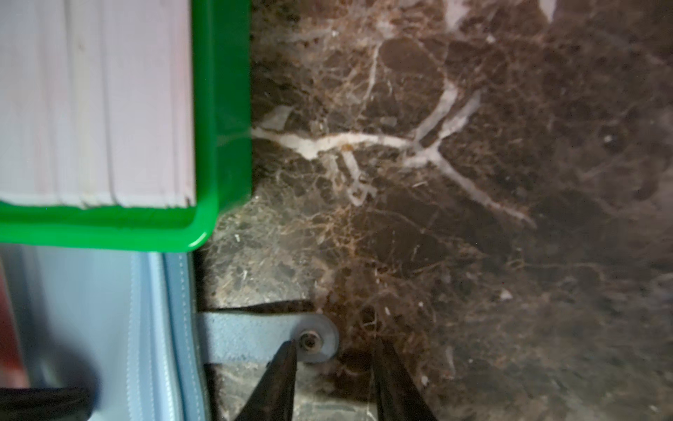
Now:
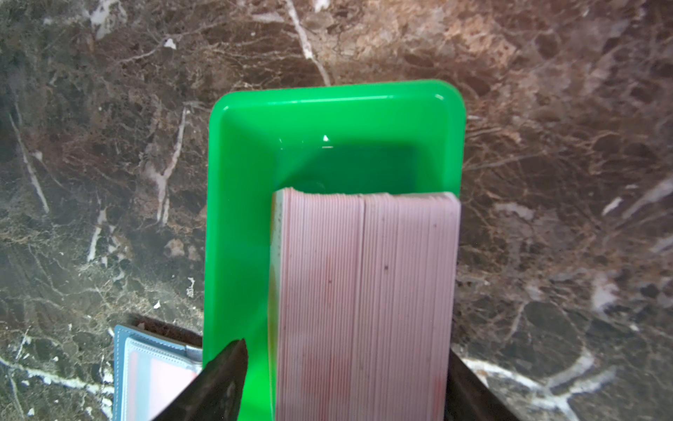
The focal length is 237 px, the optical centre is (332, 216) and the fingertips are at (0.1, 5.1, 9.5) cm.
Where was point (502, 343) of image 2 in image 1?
[362, 104]
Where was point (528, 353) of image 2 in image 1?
[391, 103]
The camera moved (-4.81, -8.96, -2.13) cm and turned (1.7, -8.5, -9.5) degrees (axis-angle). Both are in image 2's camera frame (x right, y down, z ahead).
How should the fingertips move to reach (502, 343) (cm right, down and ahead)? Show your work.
Match in image 1: (362, 104)
Lens distortion: small
With the camera's turn undone = (362, 104) rotated by (-1.7, 8.5, 9.5) degrees = (416, 118)
Disparity in y = 118 - 343 = -225 px
Pixels from centre = 118 - 216 = -98 px
Depth = (focal length × move down - pixels from centre × move ahead) / disparity = (237 × (-8.96) - (-98) × (-2.13)) / (-225) = (-2123.52 - 208.74) / (-225) = -2332.26 / (-225) = 10.4 cm
Right of the camera ≈ 7.5 cm
Down from the camera ≈ 5.2 cm
Offset = (right, down, depth) - fingertips = (7.5, 5.2, 10.4) - (0.1, 5.1, 9.5) = (7.4, 0.1, 0.9) cm
Between the fingers? no
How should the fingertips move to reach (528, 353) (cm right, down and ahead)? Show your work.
Match in image 1: (391, 103)
Lens distortion: small
With the camera's turn undone = (391, 103) rotated by (-1.7, 8.5, 9.5) degrees = (447, 120)
Disparity in y = 120 - 353 = -233 px
Pixels from centre = 120 - 216 = -96 px
Depth = (focal length × move down - pixels from centre × move ahead) / disparity = (237 × (-8.96) - (-96) × (-2.13)) / (-233) = (-2123.52 - 204.48) / (-233) = -2328 / (-233) = 10.0 cm
Right of the camera ≈ 8.3 cm
Down from the camera ≈ 5.4 cm
Offset = (right, down, depth) - fingertips = (8.3, 5.4, 10.0) - (0.1, 5.1, 9.5) = (8.2, 0.3, 0.5) cm
Between the fingers? no
